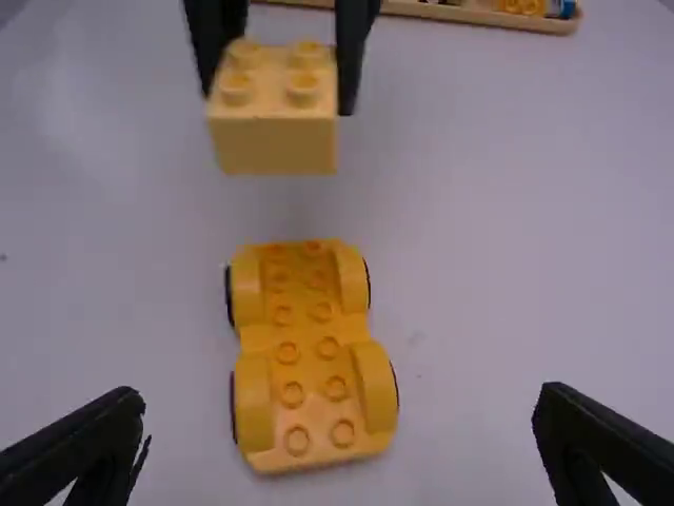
- depth of the block @ x=275, y=142
- 0.10 meters
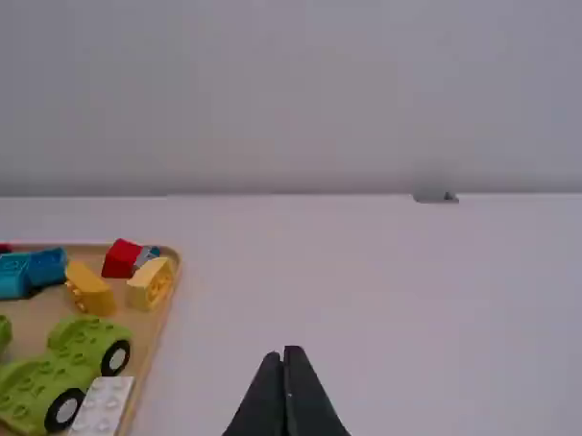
- depth of the pale yellow block @ x=151, y=282
- 0.35 meters
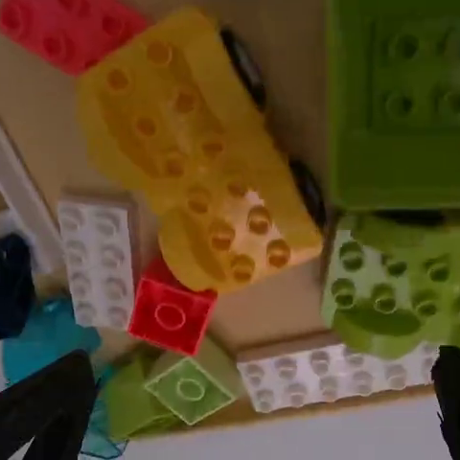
- depth of the red brick @ x=171, y=314
- 0.16 meters
